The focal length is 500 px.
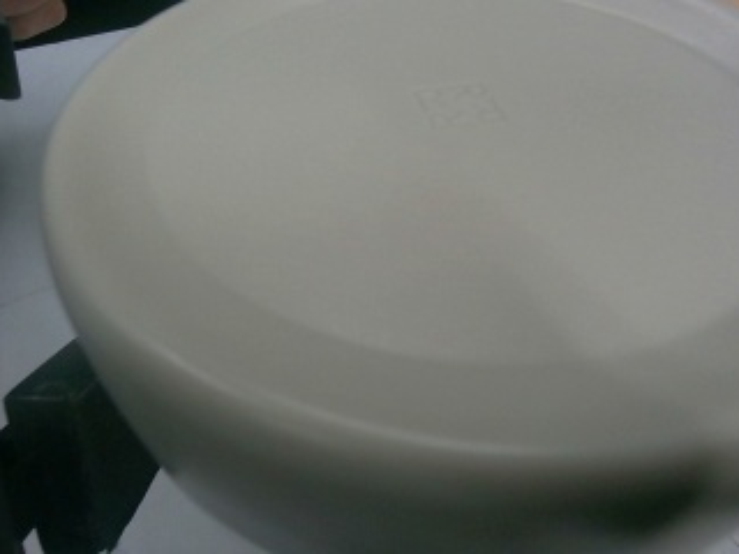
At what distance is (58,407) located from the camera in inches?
2.55

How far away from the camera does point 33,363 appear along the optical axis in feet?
0.655

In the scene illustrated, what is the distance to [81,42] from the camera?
1.221 ft

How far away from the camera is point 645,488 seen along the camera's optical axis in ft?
0.187

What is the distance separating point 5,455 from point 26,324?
17.6 centimetres

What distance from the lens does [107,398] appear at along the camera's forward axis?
0.238 feet

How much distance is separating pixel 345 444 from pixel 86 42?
1.385 feet

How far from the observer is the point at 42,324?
8.35 inches

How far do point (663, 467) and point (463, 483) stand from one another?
2.4cm

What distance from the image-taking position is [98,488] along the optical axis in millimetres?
71

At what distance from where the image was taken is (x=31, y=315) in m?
0.215

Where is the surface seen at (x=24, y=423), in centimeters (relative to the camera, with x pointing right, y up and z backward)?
(-4.5, -1.9, -6.5)

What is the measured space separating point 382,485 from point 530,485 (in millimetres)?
17

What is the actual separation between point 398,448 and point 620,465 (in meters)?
0.025

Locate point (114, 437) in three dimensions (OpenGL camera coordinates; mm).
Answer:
(-38, -24, -74)

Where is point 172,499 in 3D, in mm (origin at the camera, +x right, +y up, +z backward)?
(-65, -73, -163)

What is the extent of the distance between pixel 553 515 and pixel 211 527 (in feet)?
0.440

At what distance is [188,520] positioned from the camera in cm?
15.9
